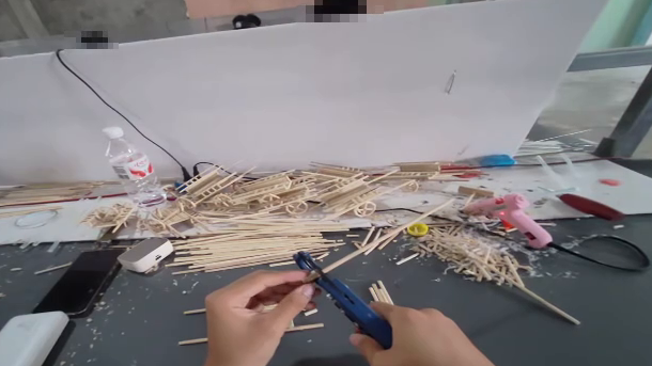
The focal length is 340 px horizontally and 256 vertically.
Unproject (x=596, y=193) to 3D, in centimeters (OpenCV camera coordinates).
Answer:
(47.9, 3.2, 69.8)

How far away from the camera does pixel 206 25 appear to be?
367.7 centimetres

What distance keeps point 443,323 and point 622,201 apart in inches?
22.63

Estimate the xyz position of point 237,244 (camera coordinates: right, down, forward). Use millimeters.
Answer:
(-151, 138, 541)

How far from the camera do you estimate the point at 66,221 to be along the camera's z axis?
65.1cm

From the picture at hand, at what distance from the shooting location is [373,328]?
0.27 meters

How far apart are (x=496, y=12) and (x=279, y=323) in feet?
2.24

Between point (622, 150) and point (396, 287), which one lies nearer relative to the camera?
point (396, 287)

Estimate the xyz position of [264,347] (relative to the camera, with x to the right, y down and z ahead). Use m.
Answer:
(-0.050, 0.175, 0.251)

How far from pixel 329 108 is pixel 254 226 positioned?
370 mm

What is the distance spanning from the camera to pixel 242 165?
820 millimetres

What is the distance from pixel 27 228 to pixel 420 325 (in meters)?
0.81

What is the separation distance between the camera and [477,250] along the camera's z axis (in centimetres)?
52.4

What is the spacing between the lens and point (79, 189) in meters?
0.83

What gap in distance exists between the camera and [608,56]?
0.73 m

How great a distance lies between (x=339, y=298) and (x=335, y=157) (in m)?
0.59

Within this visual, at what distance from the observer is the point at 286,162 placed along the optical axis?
0.84m

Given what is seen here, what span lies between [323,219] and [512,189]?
1.280 ft

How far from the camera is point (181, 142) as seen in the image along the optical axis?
75.0 centimetres
